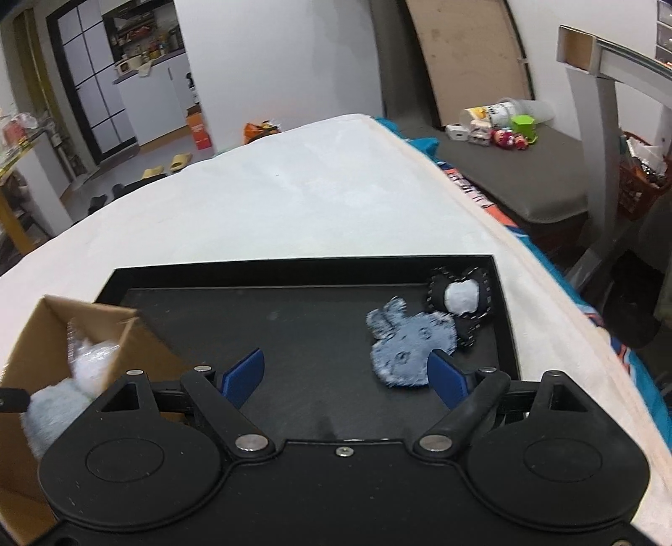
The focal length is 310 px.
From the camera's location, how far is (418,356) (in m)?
0.19

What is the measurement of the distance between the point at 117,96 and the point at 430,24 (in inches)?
110.91

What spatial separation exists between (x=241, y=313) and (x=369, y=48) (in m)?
1.44

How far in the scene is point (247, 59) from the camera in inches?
41.21

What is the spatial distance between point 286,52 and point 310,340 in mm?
1337

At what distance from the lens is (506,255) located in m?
0.25

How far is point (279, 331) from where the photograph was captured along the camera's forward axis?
0.783 ft

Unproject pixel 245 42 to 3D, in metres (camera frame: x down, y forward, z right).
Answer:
(-0.975, 0.993, -0.409)

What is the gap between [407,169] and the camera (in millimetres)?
374

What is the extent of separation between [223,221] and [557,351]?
0.38 meters

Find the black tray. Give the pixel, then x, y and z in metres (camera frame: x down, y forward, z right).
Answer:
(294, 319), at (0.034, 0.244, -0.039)

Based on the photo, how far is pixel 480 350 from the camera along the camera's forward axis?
0.20 metres

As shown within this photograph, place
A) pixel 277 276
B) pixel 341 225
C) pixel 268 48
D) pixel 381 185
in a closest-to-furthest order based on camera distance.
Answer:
pixel 277 276
pixel 341 225
pixel 381 185
pixel 268 48

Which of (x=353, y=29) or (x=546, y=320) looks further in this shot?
(x=353, y=29)

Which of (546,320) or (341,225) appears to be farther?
(341,225)

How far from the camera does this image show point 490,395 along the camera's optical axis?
7.3 cm

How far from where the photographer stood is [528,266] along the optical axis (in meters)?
0.24

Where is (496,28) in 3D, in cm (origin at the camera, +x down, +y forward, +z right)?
(-59.9, 51.1, 36.7)
